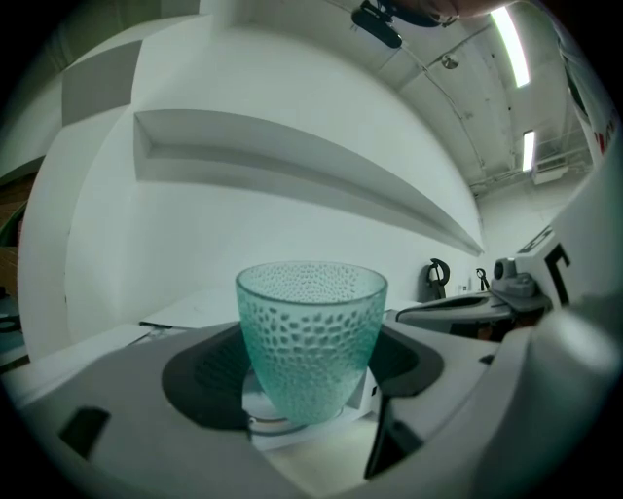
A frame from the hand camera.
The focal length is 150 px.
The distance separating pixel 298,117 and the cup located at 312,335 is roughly 538 millimetres.
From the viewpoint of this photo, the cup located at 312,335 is 42 millimetres away.
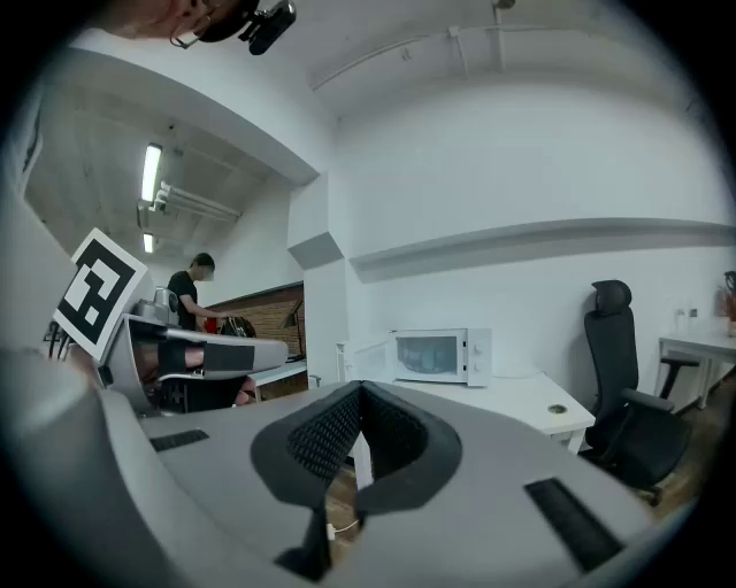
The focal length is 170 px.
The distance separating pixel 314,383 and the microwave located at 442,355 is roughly 876 millimetres.
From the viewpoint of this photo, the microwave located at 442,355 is 735 millimetres away.
